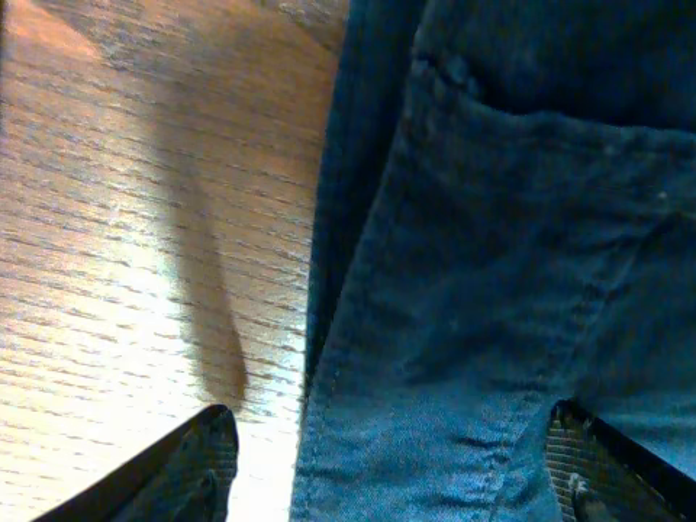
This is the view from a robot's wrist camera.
### From the stitched pocket at (585, 181), how far is pixel (340, 131) (m)?
roughly 0.045 meters

### what depth is the stitched pocket at (585, 181) at
Give it in m.
roughly 0.081 meters

### How far is pixel (653, 55) away from pixel (79, 403) (m)?
roughly 0.130 meters

### What's nearer the camera in this picture, pixel (653, 392) or pixel (653, 55)?
pixel (653, 55)

### Need depth of pixel (79, 403) from the camera. Give it in m.
roughly 0.105 meters

